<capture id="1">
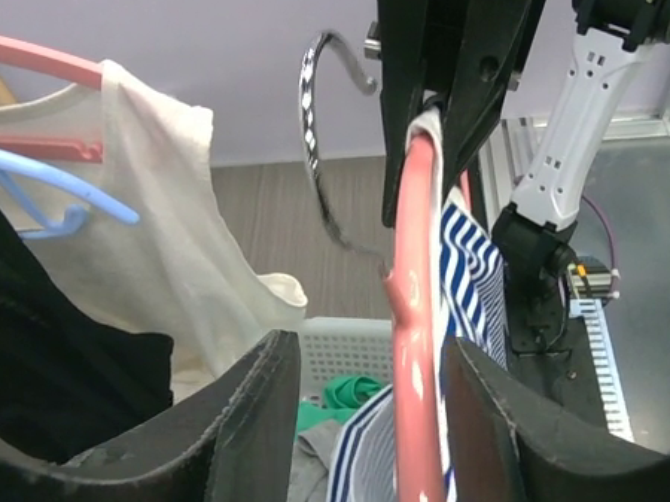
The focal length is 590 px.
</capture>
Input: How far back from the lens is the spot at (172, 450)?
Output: 7.5 cm.
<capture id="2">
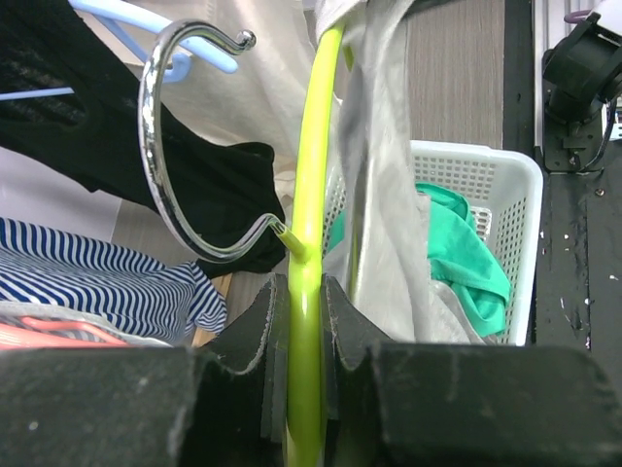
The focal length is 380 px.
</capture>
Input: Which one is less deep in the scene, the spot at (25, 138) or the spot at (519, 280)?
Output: The spot at (25, 138).
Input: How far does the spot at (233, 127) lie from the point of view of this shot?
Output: 45.6 cm.
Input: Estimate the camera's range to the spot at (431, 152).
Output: 48.4 cm.
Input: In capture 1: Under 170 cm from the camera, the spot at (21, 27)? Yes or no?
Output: Yes.
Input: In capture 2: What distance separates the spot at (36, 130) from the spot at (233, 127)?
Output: 19.8 cm.
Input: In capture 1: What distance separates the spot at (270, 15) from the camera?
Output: 80.4 cm.
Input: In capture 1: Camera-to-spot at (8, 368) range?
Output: 46.2 cm.
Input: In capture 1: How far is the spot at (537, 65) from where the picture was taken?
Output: 85.2 cm.
